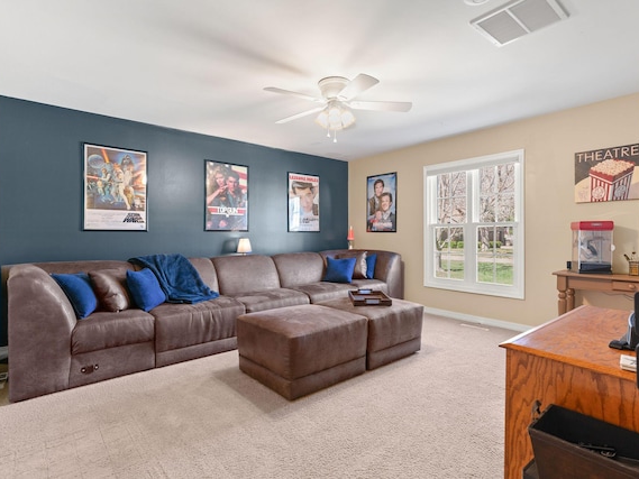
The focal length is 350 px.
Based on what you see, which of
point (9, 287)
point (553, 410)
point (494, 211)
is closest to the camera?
point (553, 410)

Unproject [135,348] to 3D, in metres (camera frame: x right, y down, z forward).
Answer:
(-1.56, 0.93, 3.02)

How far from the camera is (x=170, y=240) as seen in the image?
448 cm

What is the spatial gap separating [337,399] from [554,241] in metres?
3.06

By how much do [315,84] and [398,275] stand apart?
3.23 m

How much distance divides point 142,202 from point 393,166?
3681 mm

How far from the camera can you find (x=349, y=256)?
5668 mm

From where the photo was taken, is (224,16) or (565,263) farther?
(565,263)

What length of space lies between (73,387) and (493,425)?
3008 millimetres

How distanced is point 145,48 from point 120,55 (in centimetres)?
25

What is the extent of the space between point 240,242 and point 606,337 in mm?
4198

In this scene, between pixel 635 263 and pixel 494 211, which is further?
pixel 494 211

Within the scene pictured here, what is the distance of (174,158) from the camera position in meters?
4.50

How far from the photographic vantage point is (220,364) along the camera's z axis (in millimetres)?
3195

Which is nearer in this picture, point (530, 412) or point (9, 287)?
point (530, 412)

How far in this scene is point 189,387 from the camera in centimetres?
271

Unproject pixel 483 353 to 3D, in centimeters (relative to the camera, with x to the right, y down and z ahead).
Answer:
(159, 111, 334)

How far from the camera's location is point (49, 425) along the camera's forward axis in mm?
2202

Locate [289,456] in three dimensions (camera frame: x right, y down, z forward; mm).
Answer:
(-157, 1141, 1850)

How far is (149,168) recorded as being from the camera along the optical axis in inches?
169

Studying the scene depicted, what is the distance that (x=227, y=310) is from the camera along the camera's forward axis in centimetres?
356

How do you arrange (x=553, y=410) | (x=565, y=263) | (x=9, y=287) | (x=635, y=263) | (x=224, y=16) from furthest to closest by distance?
(x=565, y=263)
(x=635, y=263)
(x=9, y=287)
(x=224, y=16)
(x=553, y=410)

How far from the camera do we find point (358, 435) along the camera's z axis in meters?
2.02
